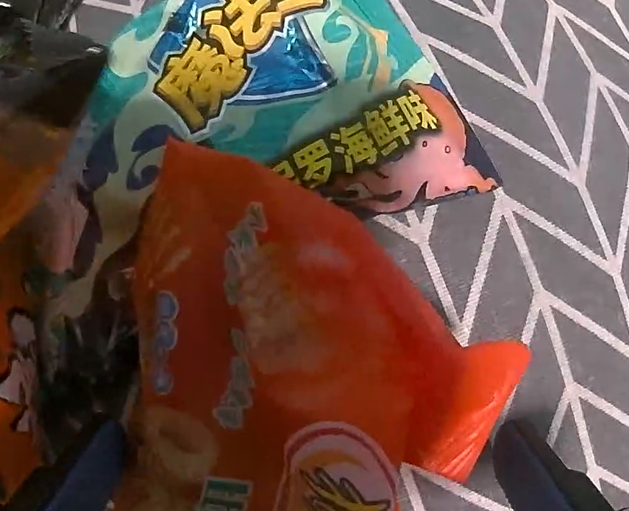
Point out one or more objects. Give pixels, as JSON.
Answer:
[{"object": "orange ring-snack packet", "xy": [282, 408]}, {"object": "teal seafood packet", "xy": [296, 63]}]

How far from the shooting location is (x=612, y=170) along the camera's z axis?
106 mm

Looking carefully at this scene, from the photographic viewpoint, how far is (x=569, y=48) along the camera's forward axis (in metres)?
0.111

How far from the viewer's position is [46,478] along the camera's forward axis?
0.073 meters

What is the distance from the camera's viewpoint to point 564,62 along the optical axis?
0.111m

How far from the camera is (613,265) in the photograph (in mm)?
104

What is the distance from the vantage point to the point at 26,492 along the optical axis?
6.6 cm

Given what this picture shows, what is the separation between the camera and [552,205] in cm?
10.7

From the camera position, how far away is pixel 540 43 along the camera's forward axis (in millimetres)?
112
